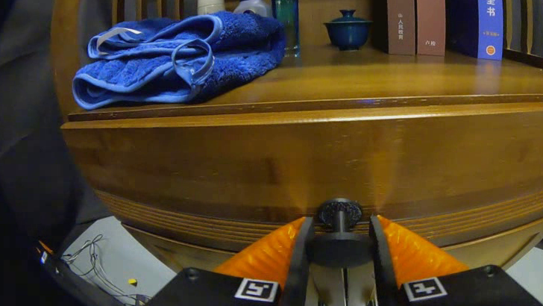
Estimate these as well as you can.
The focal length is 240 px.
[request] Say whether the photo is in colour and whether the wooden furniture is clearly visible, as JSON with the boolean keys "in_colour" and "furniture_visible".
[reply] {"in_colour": true, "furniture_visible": true}
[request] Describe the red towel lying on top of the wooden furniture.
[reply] The towel is blue, not red.
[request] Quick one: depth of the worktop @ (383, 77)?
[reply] 148 mm
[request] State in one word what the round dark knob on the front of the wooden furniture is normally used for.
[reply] Pulling
